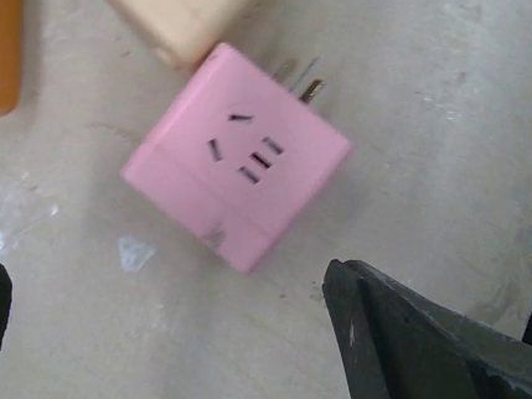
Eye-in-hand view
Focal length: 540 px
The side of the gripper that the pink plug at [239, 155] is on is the right.
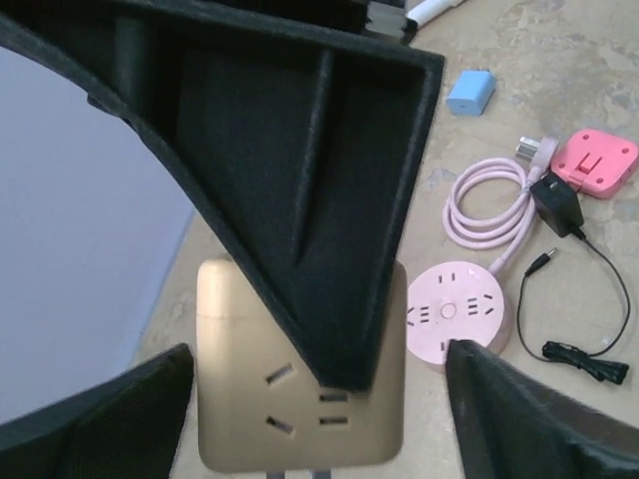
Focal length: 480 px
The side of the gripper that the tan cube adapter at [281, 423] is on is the left.
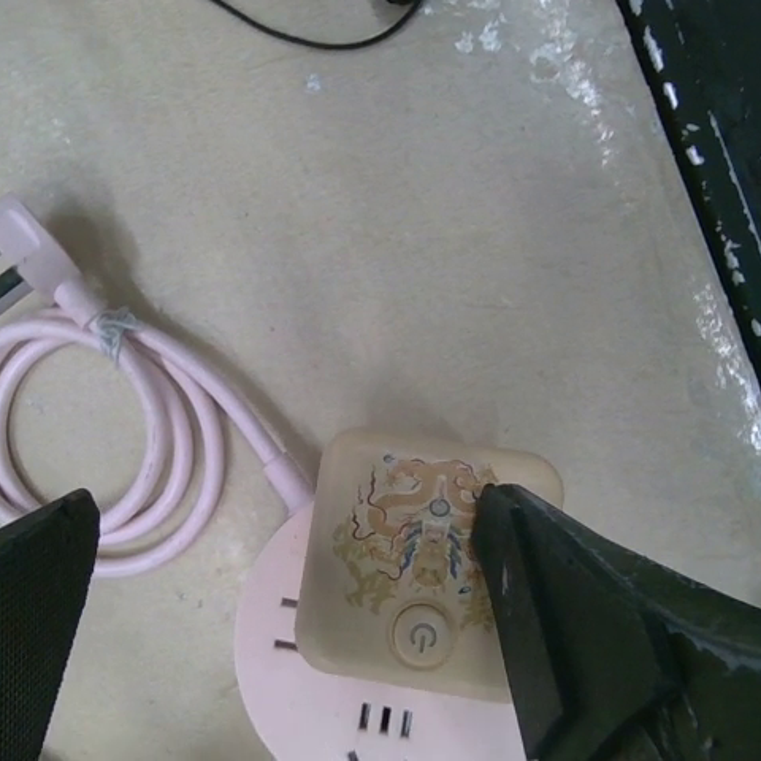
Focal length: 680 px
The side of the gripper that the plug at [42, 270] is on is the left.
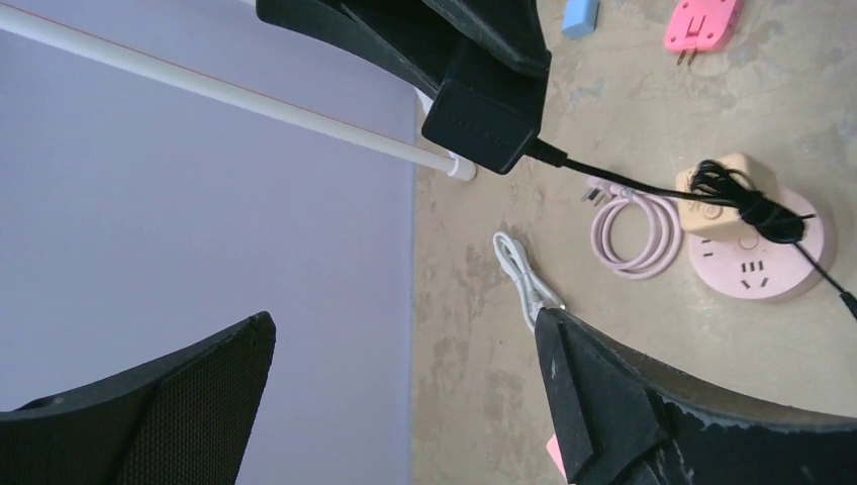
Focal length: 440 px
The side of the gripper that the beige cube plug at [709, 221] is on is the right.
